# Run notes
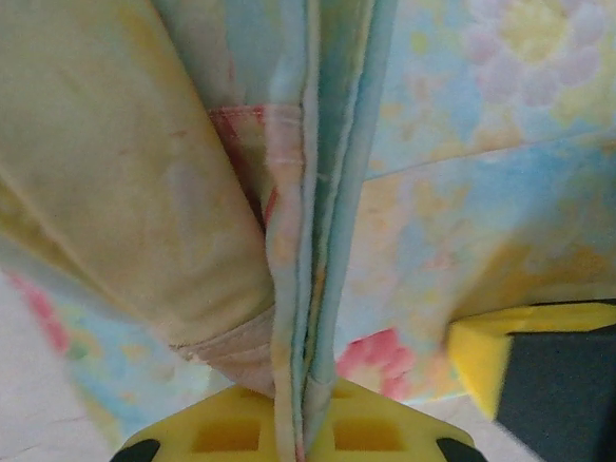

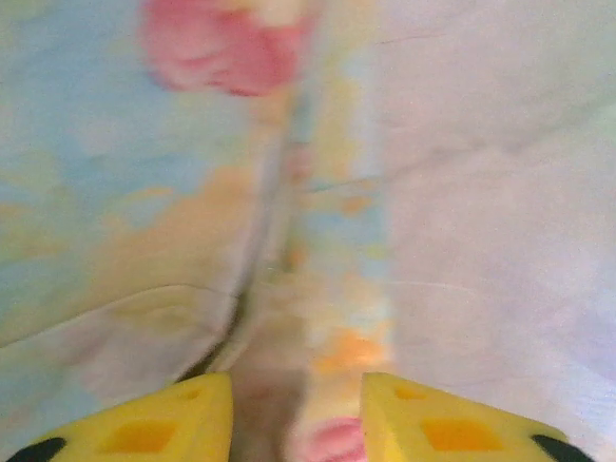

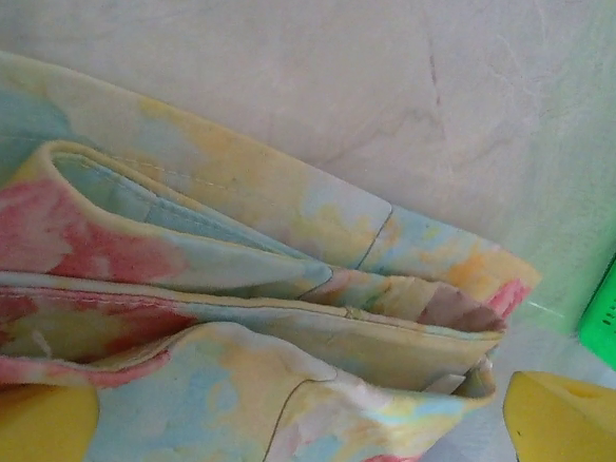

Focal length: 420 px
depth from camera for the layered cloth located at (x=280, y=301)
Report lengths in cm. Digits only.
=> 10.6
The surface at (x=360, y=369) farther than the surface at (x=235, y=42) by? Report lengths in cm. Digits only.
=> 5.1
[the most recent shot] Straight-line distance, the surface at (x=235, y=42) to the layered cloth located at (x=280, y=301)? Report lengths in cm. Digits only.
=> 6.1
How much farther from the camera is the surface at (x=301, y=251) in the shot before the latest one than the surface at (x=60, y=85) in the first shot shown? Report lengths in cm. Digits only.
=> 2.9
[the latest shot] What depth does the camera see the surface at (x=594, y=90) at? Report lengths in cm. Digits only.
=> 21.0
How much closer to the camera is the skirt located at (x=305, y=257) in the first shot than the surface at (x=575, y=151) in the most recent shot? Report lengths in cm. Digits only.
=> 15.7
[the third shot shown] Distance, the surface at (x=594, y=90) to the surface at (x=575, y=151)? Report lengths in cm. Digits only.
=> 3.2
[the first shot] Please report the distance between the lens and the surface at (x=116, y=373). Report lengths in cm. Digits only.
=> 18.3
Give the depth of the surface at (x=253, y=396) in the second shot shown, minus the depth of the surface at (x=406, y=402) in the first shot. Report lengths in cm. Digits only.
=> -6.2
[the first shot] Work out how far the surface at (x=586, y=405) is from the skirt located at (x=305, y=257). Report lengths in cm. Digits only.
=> 12.6
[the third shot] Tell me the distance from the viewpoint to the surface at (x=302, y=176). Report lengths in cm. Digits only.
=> 10.7
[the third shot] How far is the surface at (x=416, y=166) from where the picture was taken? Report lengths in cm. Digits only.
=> 14.3
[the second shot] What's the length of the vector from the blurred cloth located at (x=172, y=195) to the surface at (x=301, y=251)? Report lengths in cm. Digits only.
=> 4.4
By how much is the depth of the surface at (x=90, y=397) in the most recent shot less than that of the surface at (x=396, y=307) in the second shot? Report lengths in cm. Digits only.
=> 7.3
